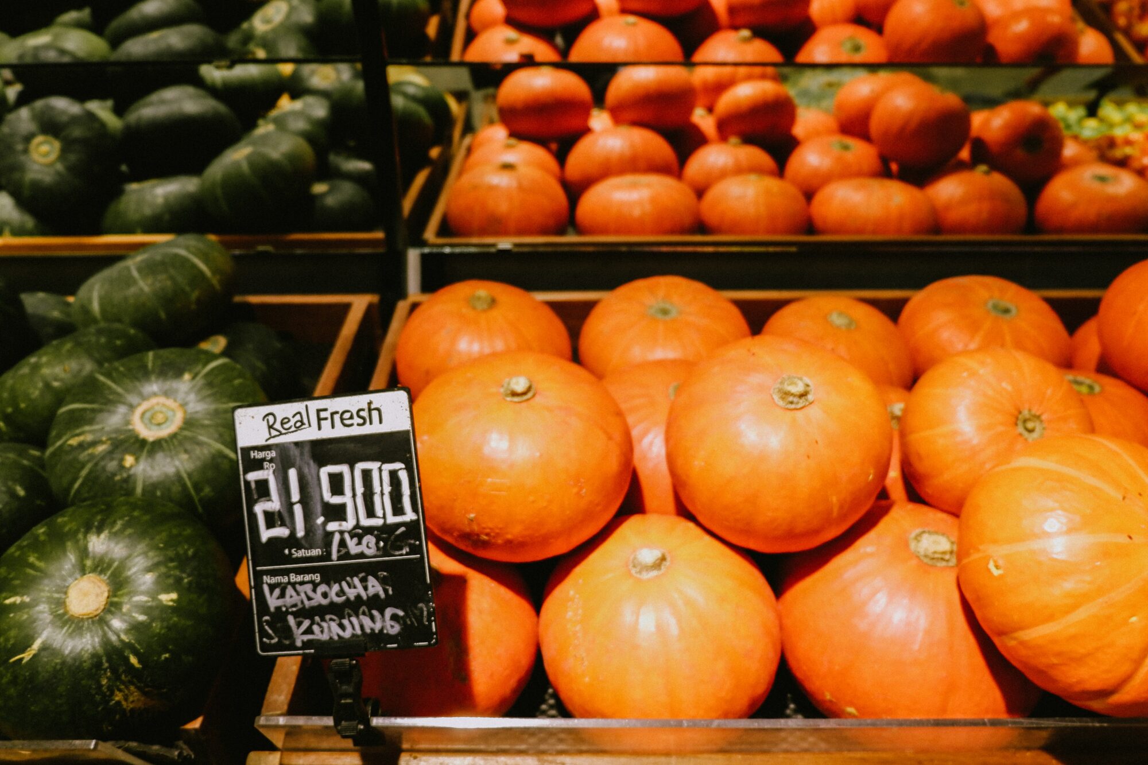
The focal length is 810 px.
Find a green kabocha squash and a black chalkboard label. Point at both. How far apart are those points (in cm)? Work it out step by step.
Green kabocha squash: at (155, 433), depth ~ 61.5 cm
Black chalkboard label: at (334, 524), depth ~ 44.0 cm
Difference across the image ~ 19.2 cm
Depth difference = 61.5 - 44.0 = 17.5 cm
Distance = sqrt(difference across the image**2 + depth difference**2) = sqrt(19.2**2 + 17.5**2) = 26.0 cm
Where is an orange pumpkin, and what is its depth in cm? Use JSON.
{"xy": [892, 624], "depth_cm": 50.5}
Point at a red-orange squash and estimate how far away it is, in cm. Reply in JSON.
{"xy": [658, 625], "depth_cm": 49.4}
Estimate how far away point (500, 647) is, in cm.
51.6
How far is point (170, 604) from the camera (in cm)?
50.5
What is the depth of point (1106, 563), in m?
0.431
